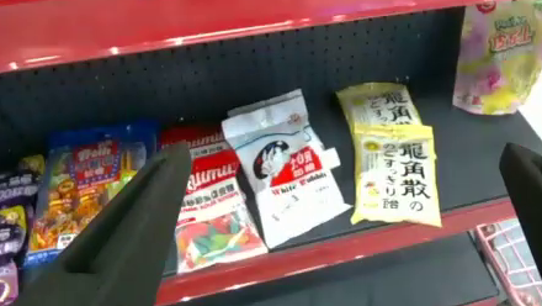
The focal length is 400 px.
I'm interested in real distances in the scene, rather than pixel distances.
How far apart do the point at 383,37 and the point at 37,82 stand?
546 mm

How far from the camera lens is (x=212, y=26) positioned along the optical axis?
26.5 centimetres

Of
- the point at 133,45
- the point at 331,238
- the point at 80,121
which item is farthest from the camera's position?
the point at 80,121

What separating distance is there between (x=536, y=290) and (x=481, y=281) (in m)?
0.158

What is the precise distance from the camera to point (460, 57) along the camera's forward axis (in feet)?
2.230

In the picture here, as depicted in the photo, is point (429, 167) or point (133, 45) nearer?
point (133, 45)

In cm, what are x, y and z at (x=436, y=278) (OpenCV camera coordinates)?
(39.3, 29.7, 92.2)

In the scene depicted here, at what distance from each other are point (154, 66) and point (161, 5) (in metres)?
0.420

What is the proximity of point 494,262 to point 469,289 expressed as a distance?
3.55 inches

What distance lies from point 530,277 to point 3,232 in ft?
3.567

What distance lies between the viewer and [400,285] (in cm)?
92.0

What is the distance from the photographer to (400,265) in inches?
37.22

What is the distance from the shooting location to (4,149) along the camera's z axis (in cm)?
72.6

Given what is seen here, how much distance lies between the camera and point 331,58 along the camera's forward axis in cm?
70.6

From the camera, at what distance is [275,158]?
0.628m

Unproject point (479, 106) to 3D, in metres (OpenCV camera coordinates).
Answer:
(0.373, -0.083, 0.700)

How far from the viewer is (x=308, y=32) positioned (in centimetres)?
66.1

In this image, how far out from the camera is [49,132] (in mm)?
715

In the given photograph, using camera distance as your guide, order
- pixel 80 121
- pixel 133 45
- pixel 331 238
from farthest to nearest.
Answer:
pixel 80 121 → pixel 331 238 → pixel 133 45

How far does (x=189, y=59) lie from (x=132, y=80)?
0.311 ft

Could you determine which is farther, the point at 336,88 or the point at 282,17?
the point at 336,88

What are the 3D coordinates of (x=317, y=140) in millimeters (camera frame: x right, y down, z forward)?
(75, -20, 650)

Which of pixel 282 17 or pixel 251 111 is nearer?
pixel 282 17
